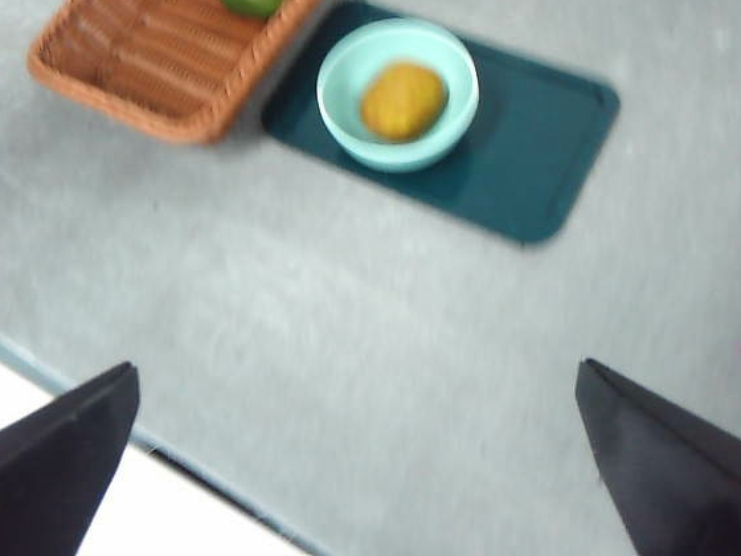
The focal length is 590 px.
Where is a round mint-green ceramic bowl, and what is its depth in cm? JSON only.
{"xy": [353, 62], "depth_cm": 47.5}
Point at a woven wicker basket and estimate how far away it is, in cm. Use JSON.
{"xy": [144, 46], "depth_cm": 55.1}
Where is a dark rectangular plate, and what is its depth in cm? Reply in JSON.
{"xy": [512, 178], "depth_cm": 46.8}
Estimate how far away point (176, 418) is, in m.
0.429
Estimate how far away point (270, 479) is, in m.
0.407
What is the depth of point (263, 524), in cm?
40.0
